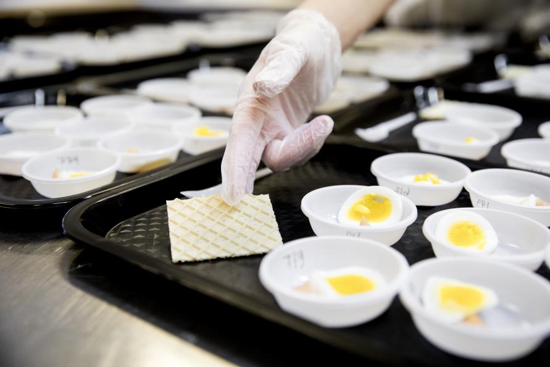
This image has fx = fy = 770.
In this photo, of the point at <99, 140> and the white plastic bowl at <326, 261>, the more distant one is the point at <99, 140>.
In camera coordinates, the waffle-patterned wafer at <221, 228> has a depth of 23.2 inches.
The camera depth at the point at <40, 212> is 24.6 inches.
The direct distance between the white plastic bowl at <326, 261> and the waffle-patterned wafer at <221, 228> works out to 3.6 inches.
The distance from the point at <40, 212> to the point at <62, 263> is 2.6 inches.
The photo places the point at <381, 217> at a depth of 23.7 inches.
